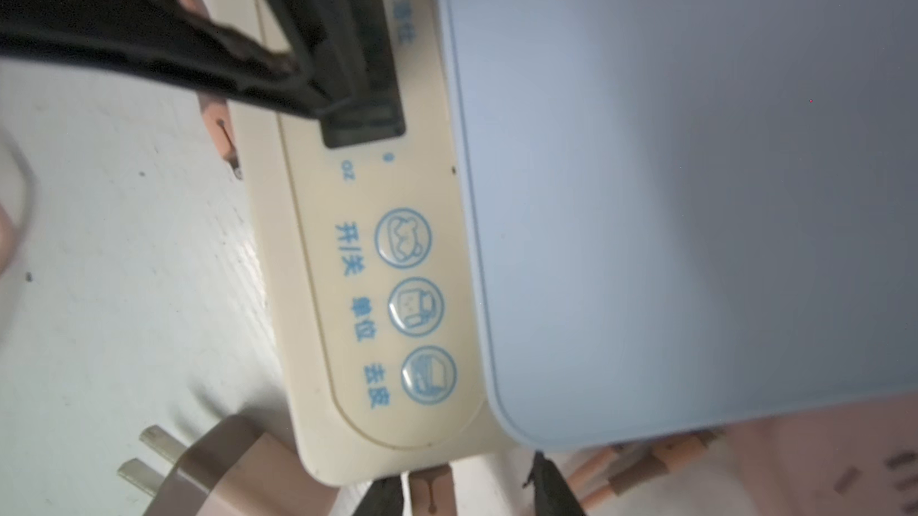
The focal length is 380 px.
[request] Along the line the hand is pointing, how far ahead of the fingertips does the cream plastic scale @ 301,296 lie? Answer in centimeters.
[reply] 0.7 cm ahead.
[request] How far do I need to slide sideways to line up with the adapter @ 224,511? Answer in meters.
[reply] About 0.067 m left.
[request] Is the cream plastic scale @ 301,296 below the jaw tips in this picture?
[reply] No.
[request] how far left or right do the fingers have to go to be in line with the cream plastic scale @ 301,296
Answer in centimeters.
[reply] Probably 3.5 cm left.
